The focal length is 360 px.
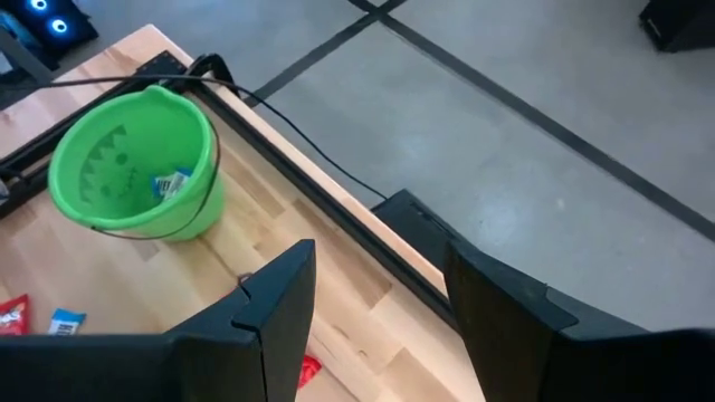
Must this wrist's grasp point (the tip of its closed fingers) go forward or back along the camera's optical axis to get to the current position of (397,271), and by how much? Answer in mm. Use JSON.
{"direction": "forward", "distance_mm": 329}

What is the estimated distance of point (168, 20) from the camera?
1.96m

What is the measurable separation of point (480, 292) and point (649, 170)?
179.1 cm

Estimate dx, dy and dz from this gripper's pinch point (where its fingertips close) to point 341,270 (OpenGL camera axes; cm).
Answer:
(-2.9, -7.1, -34.3)

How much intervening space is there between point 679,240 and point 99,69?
1808mm

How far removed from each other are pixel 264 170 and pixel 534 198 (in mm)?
1210

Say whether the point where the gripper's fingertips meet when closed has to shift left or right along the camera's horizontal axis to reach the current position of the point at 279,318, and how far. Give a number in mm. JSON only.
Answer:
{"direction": "left", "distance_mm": 25}

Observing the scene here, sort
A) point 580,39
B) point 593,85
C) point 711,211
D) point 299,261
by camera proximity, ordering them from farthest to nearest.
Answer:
1. point 580,39
2. point 593,85
3. point 711,211
4. point 299,261

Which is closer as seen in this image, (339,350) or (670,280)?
(339,350)

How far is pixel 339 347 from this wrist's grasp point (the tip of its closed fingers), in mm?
342

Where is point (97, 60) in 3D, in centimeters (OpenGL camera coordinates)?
(-45.1, 24.0, -62.7)

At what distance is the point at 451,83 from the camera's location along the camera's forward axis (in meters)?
1.67

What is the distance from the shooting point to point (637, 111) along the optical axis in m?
1.57

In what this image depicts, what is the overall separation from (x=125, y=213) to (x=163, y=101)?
15.1 centimetres

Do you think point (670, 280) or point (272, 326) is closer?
point (272, 326)

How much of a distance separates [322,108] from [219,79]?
1049 millimetres

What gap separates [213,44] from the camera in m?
1.85

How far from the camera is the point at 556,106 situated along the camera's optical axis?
62.77 inches

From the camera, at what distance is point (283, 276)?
0.08m

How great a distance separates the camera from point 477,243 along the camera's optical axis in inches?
52.33

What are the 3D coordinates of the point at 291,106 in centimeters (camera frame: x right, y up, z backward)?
(-29.4, 41.7, -164.6)

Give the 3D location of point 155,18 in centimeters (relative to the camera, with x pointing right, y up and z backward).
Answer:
(-109.2, 98.4, -196.4)

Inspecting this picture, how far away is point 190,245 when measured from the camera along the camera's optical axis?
47.3cm

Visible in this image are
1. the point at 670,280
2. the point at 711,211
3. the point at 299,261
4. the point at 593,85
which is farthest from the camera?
the point at 593,85

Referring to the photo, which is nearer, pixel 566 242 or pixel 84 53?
pixel 566 242

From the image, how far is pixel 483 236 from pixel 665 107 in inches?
41.86

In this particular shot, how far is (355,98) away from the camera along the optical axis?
1.65m
